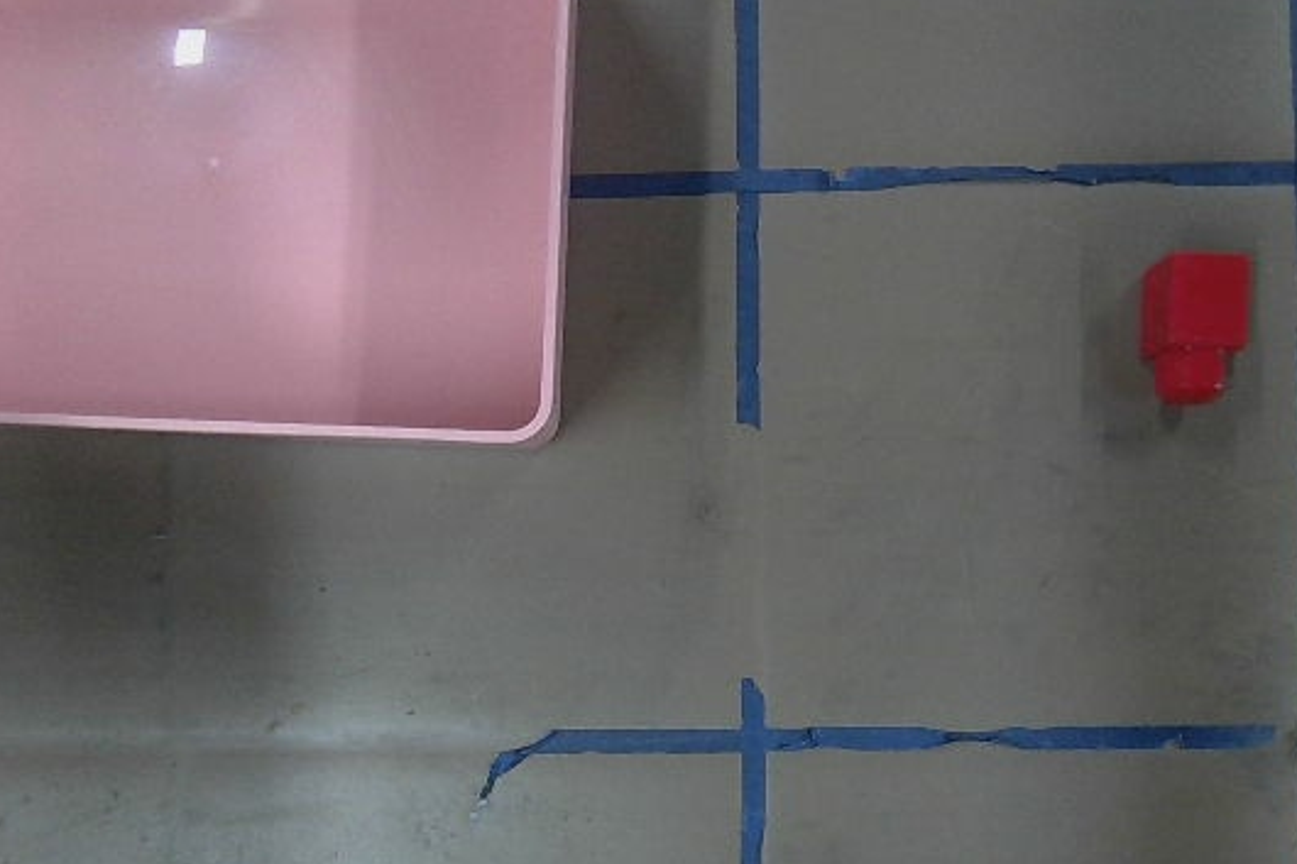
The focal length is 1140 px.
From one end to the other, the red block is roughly 5.9 centimetres.
